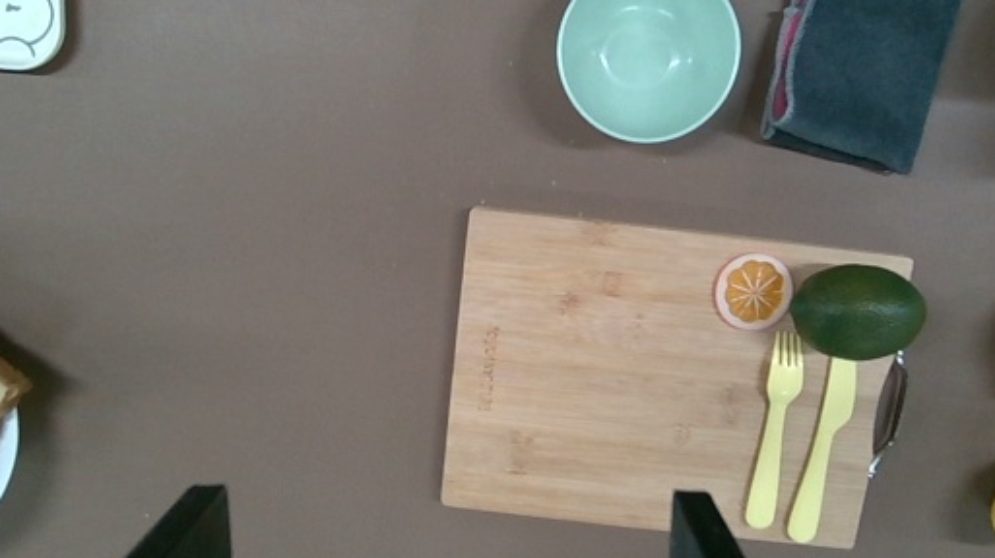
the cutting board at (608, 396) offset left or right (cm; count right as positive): 9.1
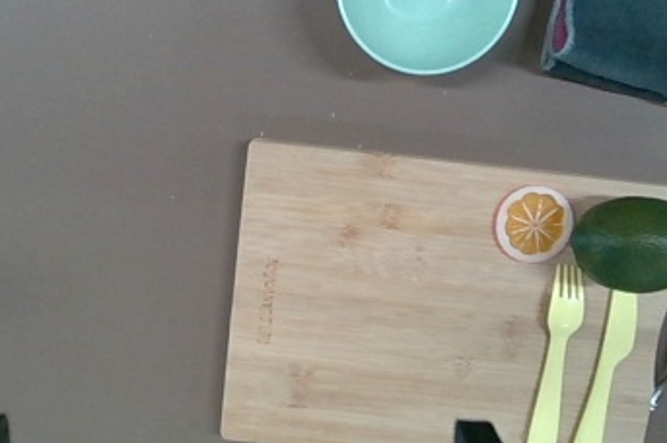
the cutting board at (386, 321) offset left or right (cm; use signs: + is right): 8.8
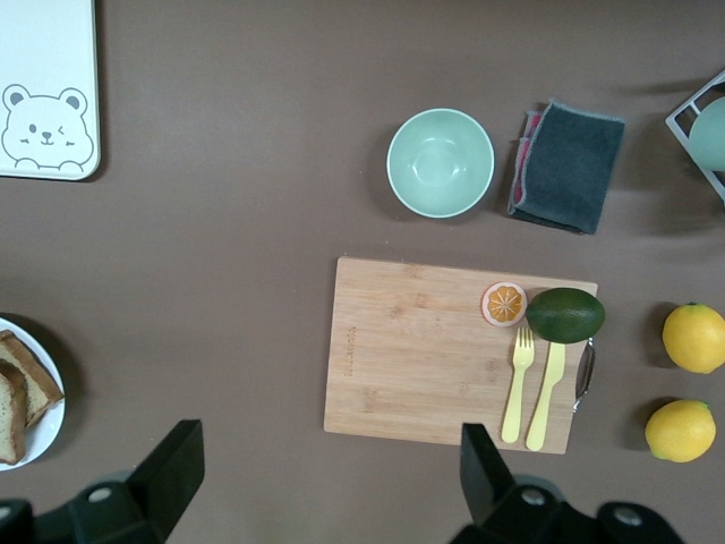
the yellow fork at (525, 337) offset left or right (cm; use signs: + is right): 21.7
